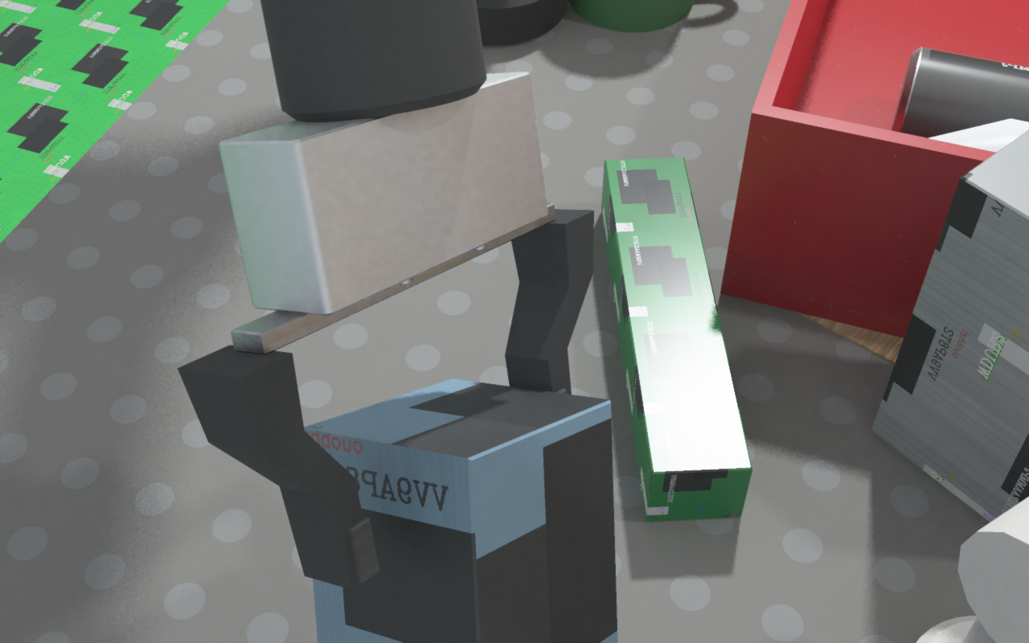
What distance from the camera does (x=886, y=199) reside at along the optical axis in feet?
1.85

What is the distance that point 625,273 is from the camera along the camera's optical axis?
60.2 cm

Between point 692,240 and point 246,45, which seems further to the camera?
point 246,45

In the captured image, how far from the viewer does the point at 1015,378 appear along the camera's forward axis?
0.49 metres

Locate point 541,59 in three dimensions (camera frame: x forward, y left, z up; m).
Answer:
(0.785, -0.017, 0.169)

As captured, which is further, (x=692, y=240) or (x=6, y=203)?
(x=6, y=203)

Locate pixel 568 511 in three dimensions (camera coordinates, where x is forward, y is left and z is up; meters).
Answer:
(0.375, -0.017, -0.058)

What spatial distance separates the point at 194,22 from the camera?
7.107 ft

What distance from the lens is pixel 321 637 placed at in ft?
1.26

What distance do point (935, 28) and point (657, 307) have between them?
1.142 ft

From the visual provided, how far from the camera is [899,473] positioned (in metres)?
0.57

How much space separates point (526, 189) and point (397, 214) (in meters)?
0.06

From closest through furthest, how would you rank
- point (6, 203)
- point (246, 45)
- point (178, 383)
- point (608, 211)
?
point (178, 383) → point (608, 211) → point (246, 45) → point (6, 203)

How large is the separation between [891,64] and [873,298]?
229 mm

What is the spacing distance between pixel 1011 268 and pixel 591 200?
0.28 meters

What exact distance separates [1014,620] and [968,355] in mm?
149

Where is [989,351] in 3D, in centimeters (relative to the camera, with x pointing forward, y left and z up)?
(49.6, -19.3, -1.2)

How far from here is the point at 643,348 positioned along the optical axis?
0.57 metres

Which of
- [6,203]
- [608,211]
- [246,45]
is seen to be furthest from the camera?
[6,203]

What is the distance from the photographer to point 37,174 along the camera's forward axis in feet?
6.21

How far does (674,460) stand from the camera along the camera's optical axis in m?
0.53

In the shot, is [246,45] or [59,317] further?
[246,45]

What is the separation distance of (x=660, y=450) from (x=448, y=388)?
0.484 feet
